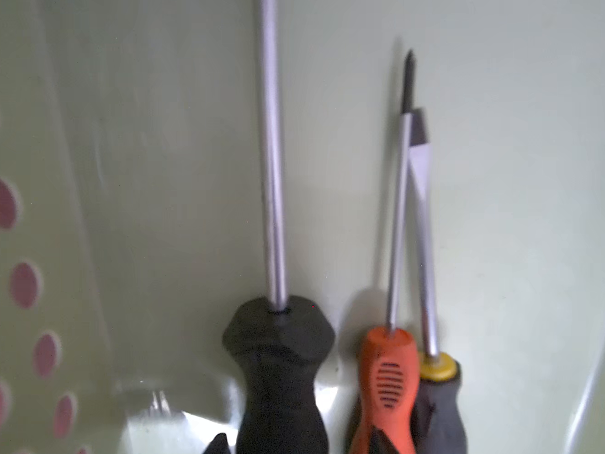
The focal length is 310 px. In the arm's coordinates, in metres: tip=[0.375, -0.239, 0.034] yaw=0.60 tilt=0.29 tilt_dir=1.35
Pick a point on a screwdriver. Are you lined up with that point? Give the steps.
Screwdriver: pixel (279, 336)
Going straight down, the gripper lands at: (304, 436)
Offset right in the image ≈ -0.008 m
Offset up in the image ≈ 0.036 m
Image right, in the arm's axes = (cos(yaw), sin(yaw)) = (cos(0.60), sin(0.60)) = (0.825, 0.565)
Image up, in the arm's axes = (-sin(yaw), cos(yaw)) = (-0.565, 0.825)
Move = offset right · image right + offset up · image up = -0.008 · (0.825, 0.565) + 0.036 · (-0.565, 0.825) = (-0.027, 0.025) m
Target = tip + move = (0.375, -0.239) + (-0.027, 0.025) = (0.348, -0.214) m
Length of the move = √((-0.027)² + 0.025²) = 0.037 m
Lined up (within 0.02 m)? 0.037 ≥ 0.02, so no
